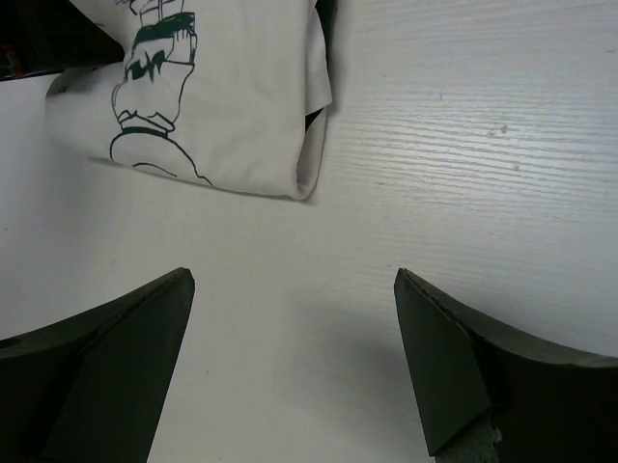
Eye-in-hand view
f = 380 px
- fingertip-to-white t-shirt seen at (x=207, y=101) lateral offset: Left by 6.7 centimetres
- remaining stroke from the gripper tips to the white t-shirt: 16.1 centimetres
